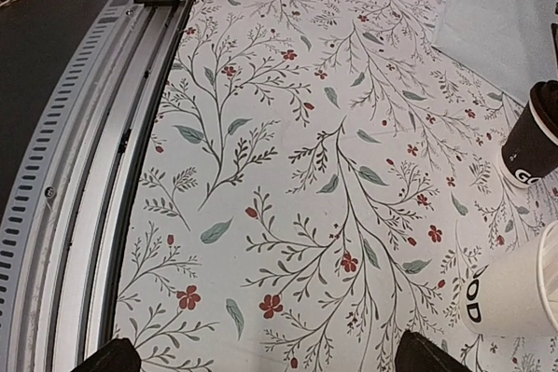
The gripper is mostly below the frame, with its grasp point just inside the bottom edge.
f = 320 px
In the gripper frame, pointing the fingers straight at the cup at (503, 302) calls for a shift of 7.1 inches to the right and 2.5 inches down.
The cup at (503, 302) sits 8.0 inches from the gripper's fingertips.
